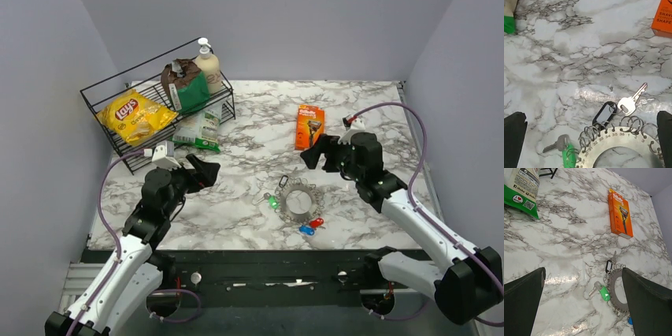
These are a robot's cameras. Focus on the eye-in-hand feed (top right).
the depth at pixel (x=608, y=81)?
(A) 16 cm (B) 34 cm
(B) 34 cm

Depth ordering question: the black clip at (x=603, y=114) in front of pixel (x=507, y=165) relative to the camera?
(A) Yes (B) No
(B) No

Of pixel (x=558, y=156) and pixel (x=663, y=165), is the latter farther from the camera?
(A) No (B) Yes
(A) No

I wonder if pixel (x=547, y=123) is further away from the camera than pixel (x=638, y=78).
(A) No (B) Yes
(B) Yes

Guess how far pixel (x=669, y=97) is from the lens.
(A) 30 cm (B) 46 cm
(A) 30 cm

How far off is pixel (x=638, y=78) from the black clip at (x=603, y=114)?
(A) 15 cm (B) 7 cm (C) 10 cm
(B) 7 cm

